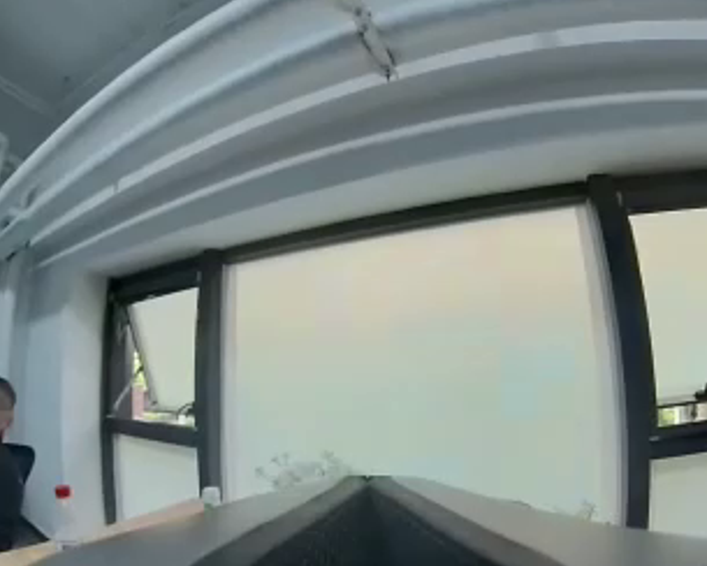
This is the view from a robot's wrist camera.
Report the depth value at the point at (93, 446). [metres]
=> 1.62
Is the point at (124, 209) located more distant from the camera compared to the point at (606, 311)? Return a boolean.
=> true
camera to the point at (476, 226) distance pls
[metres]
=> 1.26
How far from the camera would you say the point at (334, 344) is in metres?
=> 1.36
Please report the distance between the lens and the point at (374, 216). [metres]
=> 1.34
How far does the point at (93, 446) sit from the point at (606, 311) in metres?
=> 2.55
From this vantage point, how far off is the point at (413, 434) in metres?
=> 1.17
